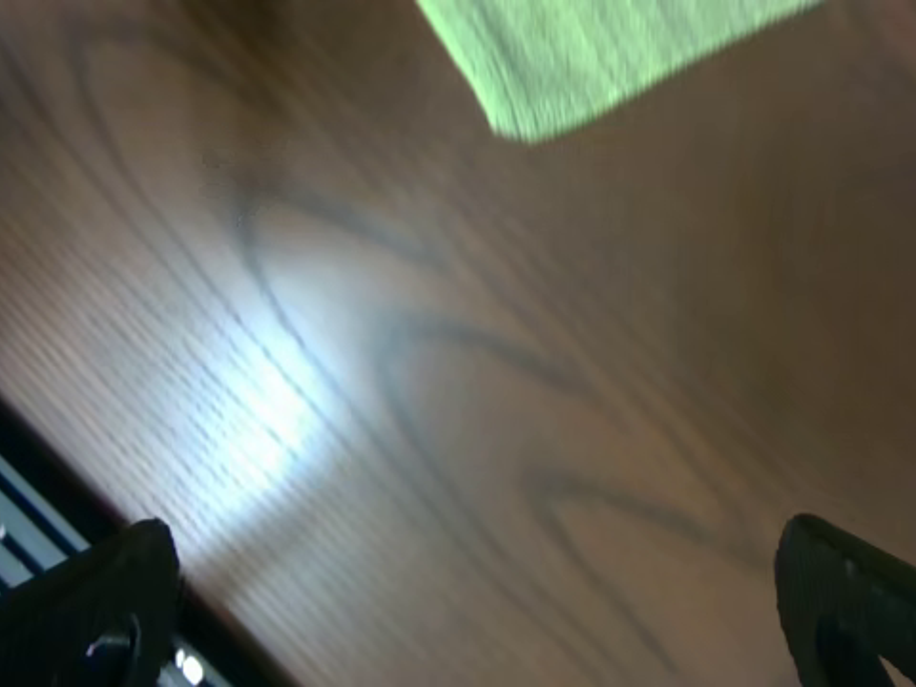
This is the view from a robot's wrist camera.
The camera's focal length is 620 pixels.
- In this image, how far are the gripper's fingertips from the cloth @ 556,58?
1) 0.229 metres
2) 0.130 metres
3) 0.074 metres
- 1
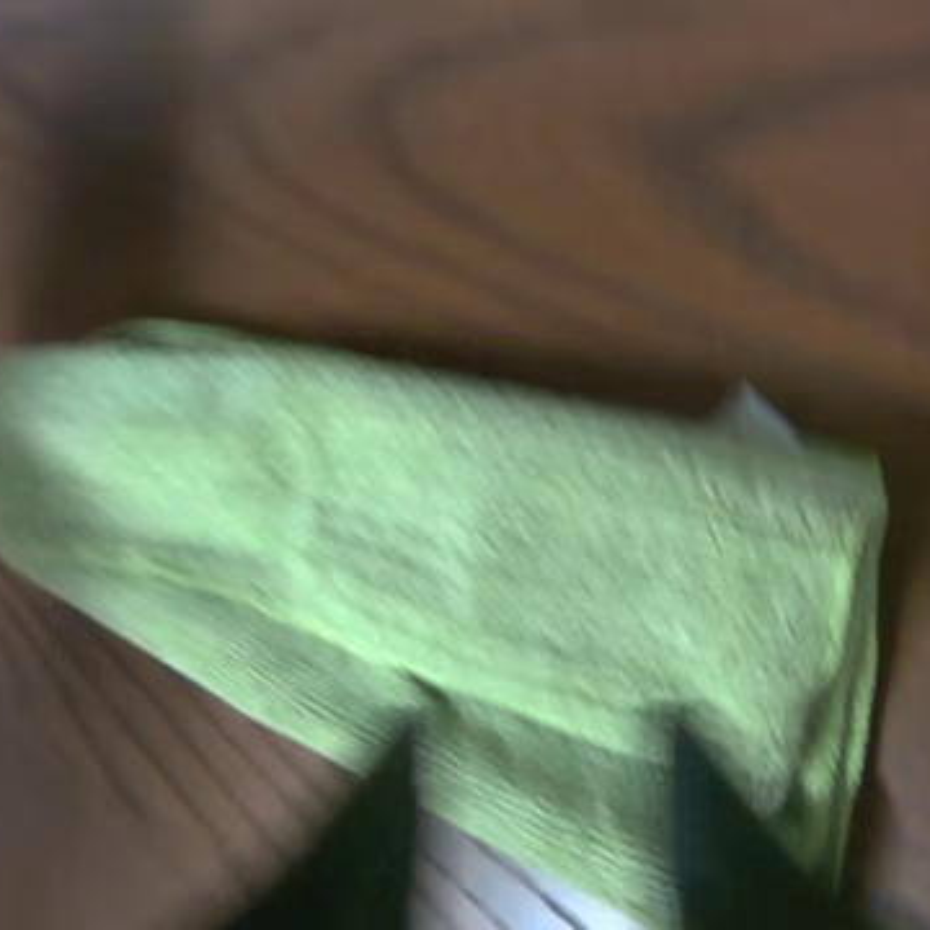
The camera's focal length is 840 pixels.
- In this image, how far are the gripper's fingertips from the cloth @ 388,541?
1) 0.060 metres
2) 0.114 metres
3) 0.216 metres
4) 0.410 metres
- 2
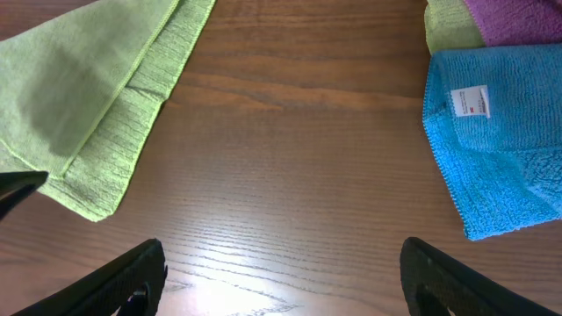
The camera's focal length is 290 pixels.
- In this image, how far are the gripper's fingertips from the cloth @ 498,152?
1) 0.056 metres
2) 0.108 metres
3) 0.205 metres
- 3
